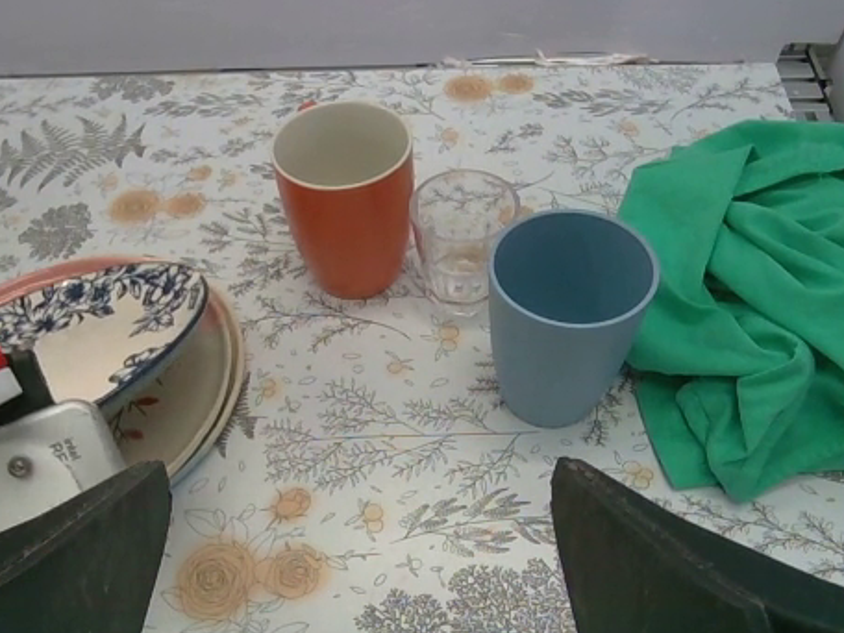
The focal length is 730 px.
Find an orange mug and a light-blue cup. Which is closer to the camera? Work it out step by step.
Orange mug: at (341, 152), depth ≈ 44.9 cm
Light-blue cup: at (572, 274), depth ≈ 38.2 cm
Compare the depths: 38.2 < 44.9
Closer: light-blue cup
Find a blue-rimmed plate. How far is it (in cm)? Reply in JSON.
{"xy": [102, 330], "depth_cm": 42.7}
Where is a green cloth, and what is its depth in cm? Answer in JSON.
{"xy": [794, 347], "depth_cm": 33.9}
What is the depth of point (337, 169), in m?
0.455
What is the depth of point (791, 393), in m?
0.336
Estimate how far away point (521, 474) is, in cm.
39.5
